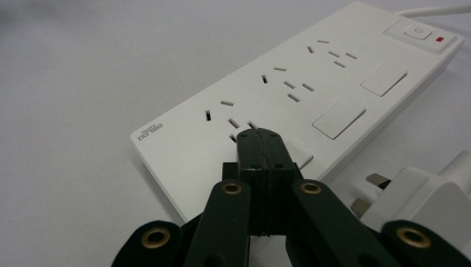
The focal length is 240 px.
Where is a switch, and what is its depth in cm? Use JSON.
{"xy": [347, 109], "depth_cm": 12.9}
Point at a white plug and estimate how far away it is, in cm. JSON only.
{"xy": [424, 197], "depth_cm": 8.3}
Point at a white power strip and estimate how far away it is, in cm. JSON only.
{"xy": [324, 90], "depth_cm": 13.9}
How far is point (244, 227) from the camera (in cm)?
5.6
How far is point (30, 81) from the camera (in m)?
0.204
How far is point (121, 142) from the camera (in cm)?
15.8
